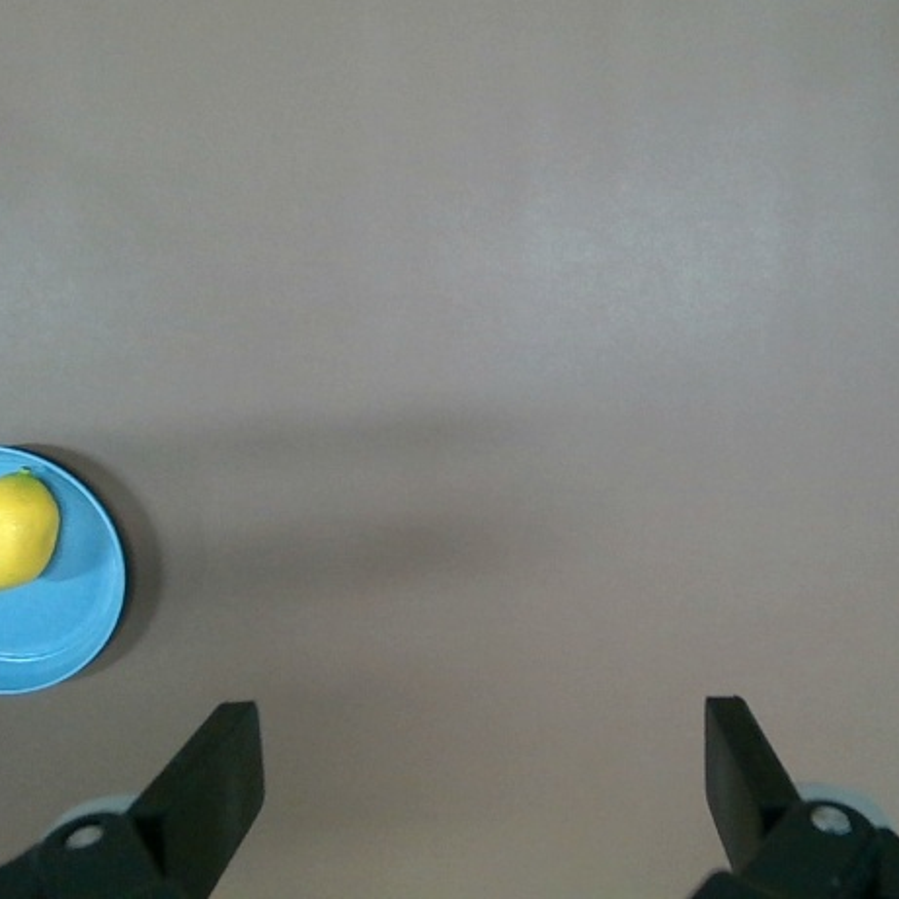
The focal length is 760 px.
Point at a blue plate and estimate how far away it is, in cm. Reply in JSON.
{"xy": [63, 626], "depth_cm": 59.9}
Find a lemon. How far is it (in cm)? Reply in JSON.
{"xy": [4, 527], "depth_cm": 53.7}
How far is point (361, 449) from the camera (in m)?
0.597
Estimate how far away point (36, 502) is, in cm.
55.5
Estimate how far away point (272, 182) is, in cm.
57.0
